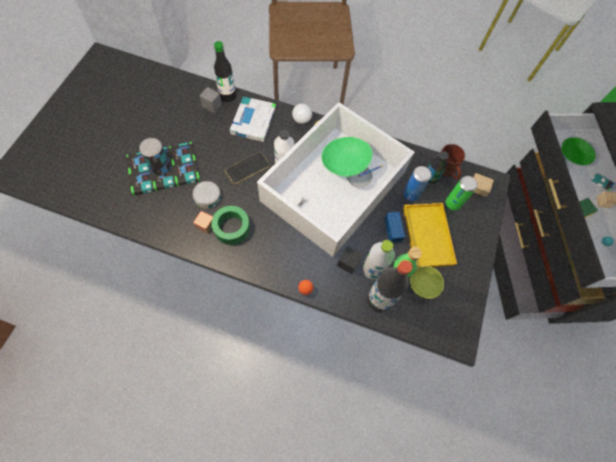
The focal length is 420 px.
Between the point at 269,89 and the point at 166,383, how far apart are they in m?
1.777

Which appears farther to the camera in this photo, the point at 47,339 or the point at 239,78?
the point at 239,78

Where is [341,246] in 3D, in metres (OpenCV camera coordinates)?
(0.103, 0.049, 1.311)

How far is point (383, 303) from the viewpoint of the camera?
1.148 meters

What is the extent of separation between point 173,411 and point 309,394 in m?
0.604

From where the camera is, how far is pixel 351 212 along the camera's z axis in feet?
4.469

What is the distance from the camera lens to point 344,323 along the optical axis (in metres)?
2.052

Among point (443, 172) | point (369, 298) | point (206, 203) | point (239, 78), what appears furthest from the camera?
point (239, 78)

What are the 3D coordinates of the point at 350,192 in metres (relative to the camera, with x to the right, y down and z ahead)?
(0.141, -0.129, 1.392)

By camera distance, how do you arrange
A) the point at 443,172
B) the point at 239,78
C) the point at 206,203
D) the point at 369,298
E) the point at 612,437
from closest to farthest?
1. the point at 369,298
2. the point at 206,203
3. the point at 443,172
4. the point at 612,437
5. the point at 239,78

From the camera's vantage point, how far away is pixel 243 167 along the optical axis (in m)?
1.406

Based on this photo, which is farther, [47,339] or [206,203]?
[47,339]

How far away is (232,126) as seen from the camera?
145.6 centimetres

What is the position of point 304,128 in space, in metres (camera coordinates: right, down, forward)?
(-0.012, -0.363, 1.493)

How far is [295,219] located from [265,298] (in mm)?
900

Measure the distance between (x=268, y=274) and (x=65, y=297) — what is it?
1322 millimetres

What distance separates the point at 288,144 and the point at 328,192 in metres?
0.208

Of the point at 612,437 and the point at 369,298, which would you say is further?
the point at 612,437

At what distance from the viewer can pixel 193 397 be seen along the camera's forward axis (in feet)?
6.195

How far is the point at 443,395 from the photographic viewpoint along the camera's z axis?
1.939m

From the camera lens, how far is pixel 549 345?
2054mm

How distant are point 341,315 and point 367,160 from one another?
0.511 m

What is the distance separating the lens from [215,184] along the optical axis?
1347 millimetres
